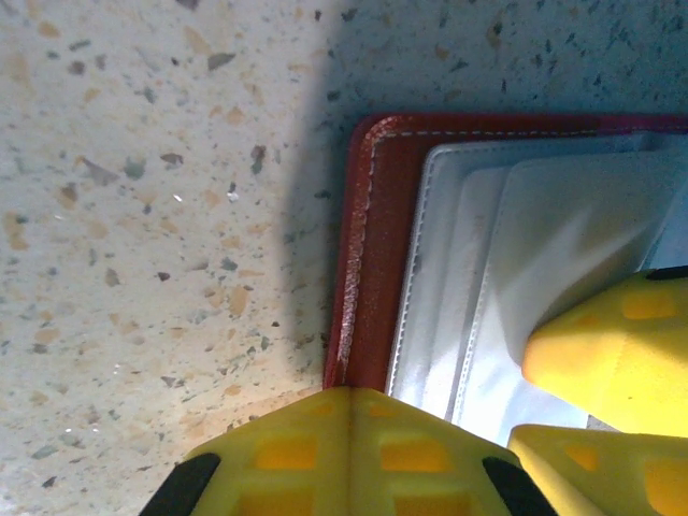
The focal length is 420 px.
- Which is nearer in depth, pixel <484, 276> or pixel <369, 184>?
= pixel <369, 184>
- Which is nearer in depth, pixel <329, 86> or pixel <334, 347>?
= pixel <329, 86>
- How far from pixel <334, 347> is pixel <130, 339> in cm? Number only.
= 3.7
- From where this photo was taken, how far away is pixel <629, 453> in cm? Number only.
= 6.9
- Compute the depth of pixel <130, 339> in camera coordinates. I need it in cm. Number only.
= 6.6
